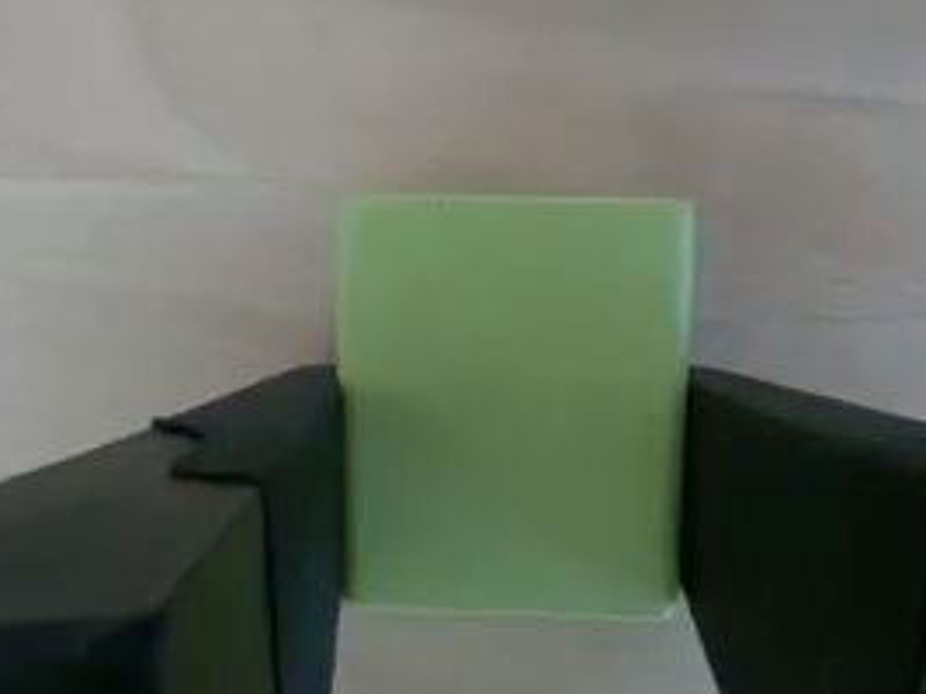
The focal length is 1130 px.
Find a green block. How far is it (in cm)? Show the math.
Position in the image: (511, 296)
Endpoints: (502, 609), (520, 200)
Span in pixels = sqrt((520 - 502)^2 + (609 - 200)^2) = 409 px
Actual span ≈ 3.7 cm
Distance = focal length * actual span / span in pixels = 1130 * 3.7 / 409 = 10.2 cm
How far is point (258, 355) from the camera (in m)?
0.12
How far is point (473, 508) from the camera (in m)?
0.10
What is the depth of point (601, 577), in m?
0.10
